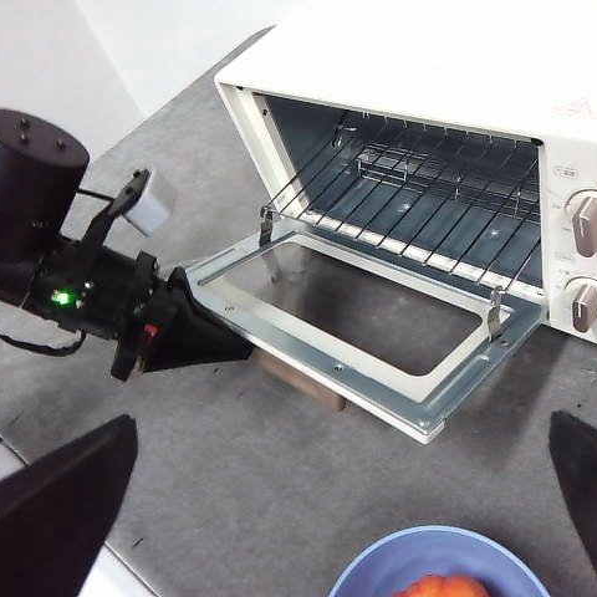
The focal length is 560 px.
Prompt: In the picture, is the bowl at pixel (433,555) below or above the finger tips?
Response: below

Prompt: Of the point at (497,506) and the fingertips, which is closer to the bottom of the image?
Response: the point at (497,506)

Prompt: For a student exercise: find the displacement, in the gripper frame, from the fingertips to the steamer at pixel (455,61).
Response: right 75 millimetres, then up 83 millimetres, then forward 302 millimetres

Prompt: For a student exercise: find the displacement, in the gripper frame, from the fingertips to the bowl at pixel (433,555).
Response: right 55 millimetres, then down 198 millimetres, then forward 158 millimetres

